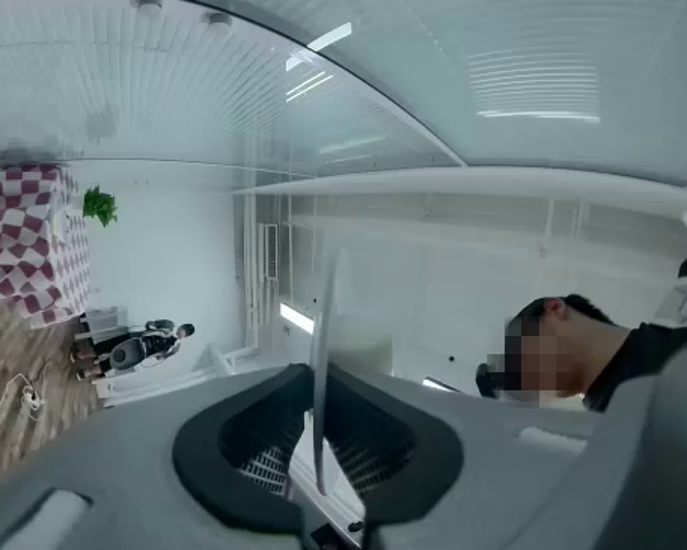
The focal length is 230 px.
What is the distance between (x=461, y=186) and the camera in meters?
1.604

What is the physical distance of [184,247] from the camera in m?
3.097

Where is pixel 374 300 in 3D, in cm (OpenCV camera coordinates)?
(41.0, 34.1, 302.0)

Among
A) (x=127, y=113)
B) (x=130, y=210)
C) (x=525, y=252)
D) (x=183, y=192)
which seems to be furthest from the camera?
(x=183, y=192)

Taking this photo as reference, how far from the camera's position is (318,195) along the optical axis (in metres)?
3.400

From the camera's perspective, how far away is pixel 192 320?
348.4cm

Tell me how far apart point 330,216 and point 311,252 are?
69.7 centimetres

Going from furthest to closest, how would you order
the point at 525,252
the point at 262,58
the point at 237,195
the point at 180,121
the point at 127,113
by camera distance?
the point at 237,195 → the point at 525,252 → the point at 180,121 → the point at 127,113 → the point at 262,58

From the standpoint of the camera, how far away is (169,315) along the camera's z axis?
10.334ft

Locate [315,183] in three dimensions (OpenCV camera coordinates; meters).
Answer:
(-0.258, -0.882, 2.053)

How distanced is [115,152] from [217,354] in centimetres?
369.7

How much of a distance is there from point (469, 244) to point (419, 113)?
189.0 centimetres

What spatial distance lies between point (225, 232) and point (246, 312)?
1540 millimetres

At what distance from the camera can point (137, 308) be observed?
270.5 cm

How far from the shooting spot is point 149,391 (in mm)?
2788

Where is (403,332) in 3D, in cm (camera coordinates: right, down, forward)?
(74.6, 71.8, 281.0)

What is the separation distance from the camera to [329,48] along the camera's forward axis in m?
0.309

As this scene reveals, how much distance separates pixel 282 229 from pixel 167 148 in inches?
120.78

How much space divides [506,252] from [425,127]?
1.816 meters

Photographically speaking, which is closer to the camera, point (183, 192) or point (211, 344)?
point (183, 192)

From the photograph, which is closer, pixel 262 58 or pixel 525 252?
pixel 262 58

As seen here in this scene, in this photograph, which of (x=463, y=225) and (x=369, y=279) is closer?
(x=463, y=225)

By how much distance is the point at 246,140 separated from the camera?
847mm
